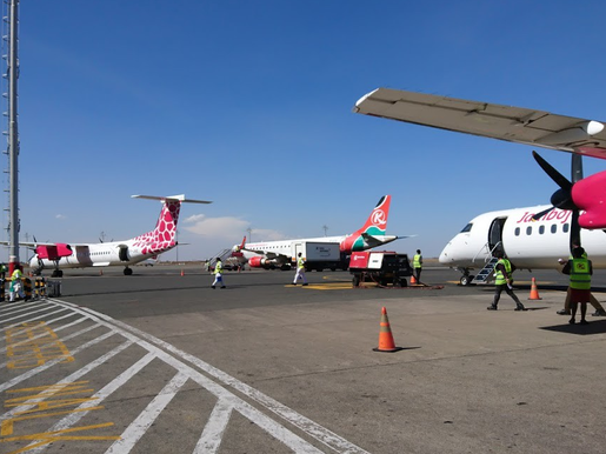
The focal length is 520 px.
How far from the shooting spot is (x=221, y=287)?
90.9 ft

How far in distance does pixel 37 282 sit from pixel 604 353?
22.9 metres

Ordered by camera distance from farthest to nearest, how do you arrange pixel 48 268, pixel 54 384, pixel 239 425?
pixel 48 268
pixel 54 384
pixel 239 425

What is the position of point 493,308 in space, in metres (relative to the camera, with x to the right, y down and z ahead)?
(5.25, 2.27, 14.74)

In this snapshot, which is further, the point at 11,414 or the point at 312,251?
the point at 312,251

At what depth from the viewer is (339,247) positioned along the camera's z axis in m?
55.7

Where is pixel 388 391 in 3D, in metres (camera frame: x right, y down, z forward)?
(1.05, 2.04, 6.51)

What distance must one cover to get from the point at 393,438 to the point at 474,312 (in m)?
10.5

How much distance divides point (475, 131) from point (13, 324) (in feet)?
41.3

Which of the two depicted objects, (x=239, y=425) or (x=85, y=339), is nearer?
(x=239, y=425)

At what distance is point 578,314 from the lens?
13878 mm

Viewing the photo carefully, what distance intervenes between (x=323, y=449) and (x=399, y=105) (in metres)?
6.40

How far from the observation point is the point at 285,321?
43.4 feet

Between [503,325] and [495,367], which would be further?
[503,325]

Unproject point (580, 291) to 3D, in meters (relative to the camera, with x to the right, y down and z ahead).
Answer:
(5.90, 1.38, 11.47)

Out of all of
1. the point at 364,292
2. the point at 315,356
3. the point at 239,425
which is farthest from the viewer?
the point at 364,292

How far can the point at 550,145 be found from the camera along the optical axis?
1115 cm

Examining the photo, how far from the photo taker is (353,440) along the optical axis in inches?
188

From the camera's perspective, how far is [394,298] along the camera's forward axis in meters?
19.5

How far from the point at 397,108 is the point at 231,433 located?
6.45 meters

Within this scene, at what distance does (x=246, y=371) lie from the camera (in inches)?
302

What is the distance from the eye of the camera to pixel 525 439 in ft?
15.7

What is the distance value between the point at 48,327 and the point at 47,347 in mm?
3272
